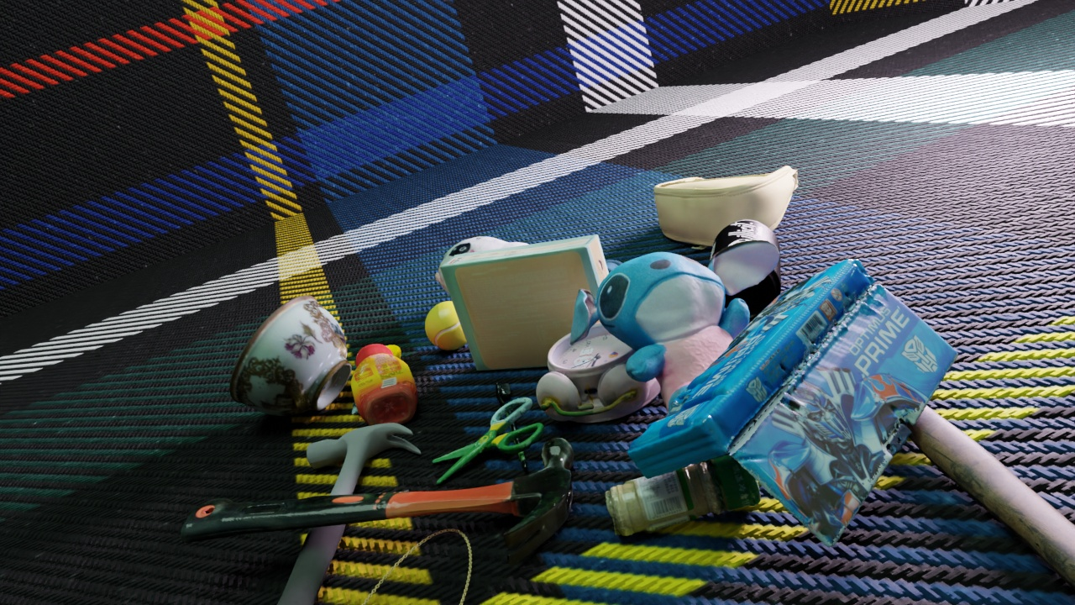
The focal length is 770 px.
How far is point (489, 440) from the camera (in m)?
0.748
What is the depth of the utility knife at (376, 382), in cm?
98.8
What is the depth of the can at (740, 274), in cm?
89.0
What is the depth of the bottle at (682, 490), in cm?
57.2
